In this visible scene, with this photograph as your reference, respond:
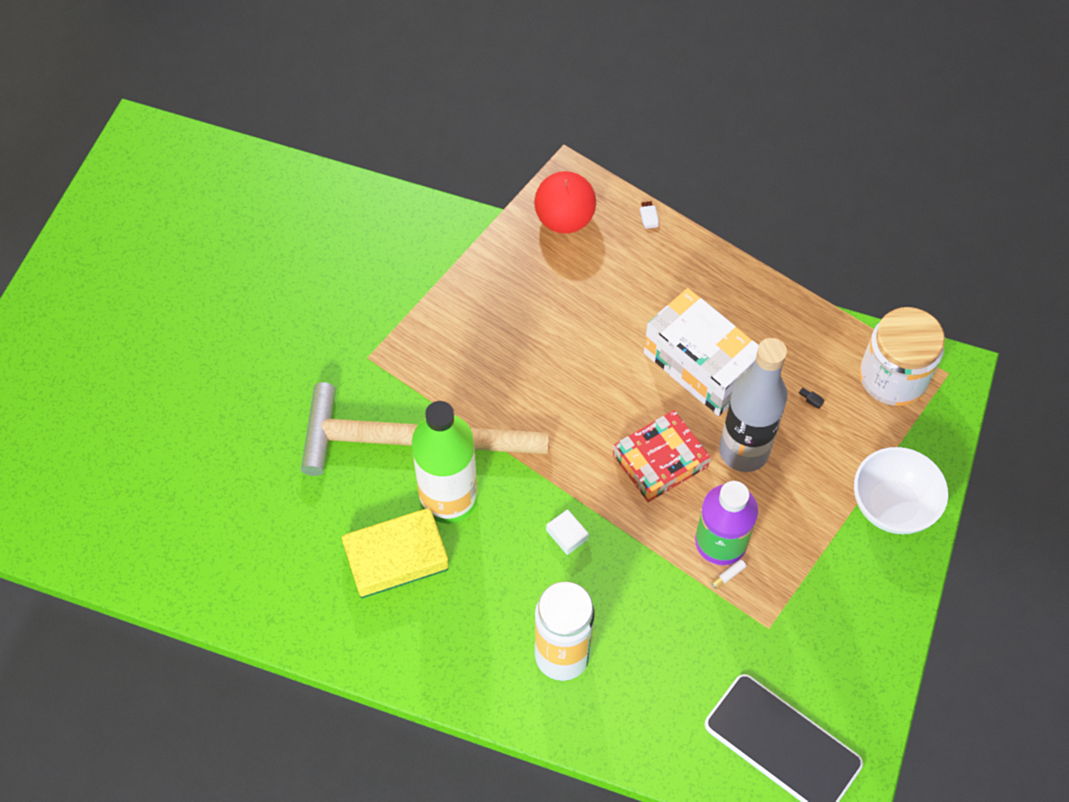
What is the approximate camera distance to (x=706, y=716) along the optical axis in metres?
1.639

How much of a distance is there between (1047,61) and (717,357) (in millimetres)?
1511

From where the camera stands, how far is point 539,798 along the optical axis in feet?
7.360

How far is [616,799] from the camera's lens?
2.243 meters

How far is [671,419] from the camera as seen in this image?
5.832ft

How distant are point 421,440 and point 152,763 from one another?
3.076 ft

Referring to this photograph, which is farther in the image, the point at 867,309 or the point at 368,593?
the point at 867,309

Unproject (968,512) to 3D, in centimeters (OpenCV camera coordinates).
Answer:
(70.4, 18.1, 246.6)

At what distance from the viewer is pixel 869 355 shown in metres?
1.779

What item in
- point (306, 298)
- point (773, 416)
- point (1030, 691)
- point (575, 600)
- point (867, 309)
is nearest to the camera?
point (575, 600)

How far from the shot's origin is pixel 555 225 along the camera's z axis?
1894mm

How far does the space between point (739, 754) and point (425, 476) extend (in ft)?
1.470

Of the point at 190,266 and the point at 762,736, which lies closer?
the point at 762,736

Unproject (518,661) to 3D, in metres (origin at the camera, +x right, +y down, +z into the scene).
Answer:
(-0.017, 0.286, 1.668)

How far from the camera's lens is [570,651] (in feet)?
5.155

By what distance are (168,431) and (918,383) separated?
34.77 inches

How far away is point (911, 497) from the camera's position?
1.758 meters
